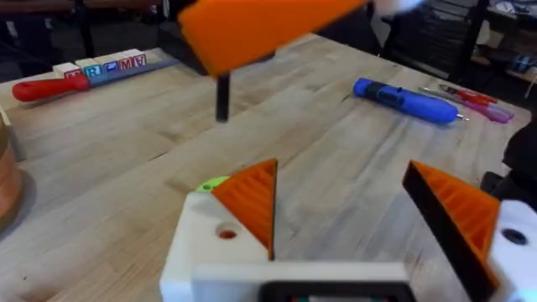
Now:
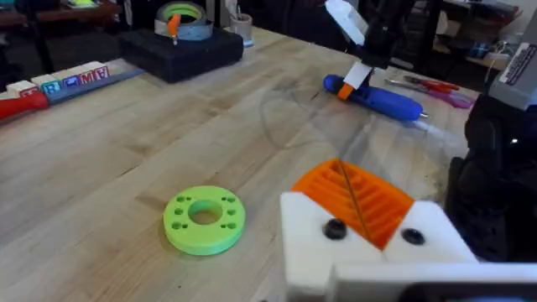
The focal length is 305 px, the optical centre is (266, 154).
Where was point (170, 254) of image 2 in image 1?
hidden
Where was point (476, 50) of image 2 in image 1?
[518, 64]
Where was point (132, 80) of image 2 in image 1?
[167, 70]
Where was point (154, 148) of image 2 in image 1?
[185, 136]
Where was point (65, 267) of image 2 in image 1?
[96, 240]
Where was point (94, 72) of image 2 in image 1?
[133, 59]
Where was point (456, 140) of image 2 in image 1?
[489, 155]
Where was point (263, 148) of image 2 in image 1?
[290, 145]
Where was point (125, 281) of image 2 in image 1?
[150, 260]
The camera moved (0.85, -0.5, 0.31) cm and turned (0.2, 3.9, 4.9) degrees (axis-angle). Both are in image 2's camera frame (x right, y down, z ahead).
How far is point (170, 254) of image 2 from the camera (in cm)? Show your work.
In image 1: hidden, so can't triangulate
Depth: about 31.5 cm
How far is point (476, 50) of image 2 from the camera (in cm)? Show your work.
In image 1: (518, 64)
Lens distortion: small
With the camera's turn undone = (518, 64) rotated by (-0.2, -3.9, -4.9) degrees = (477, 50)
Disparity in x = 477 - 476 = 1 px, too small to triangulate
Depth: about 176.1 cm
